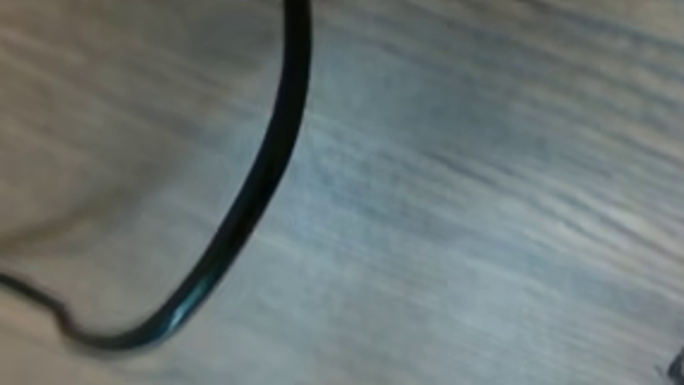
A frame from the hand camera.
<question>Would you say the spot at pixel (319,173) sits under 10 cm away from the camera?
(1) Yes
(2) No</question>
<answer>(2) No</answer>
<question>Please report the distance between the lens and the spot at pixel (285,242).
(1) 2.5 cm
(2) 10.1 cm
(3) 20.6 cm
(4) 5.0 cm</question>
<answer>(3) 20.6 cm</answer>
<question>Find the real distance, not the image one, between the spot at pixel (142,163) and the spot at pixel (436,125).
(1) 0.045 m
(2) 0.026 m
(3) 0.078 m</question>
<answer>(3) 0.078 m</answer>
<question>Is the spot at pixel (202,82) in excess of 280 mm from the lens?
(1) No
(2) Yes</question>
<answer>(1) No</answer>
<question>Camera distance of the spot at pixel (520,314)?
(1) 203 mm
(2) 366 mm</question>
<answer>(1) 203 mm</answer>
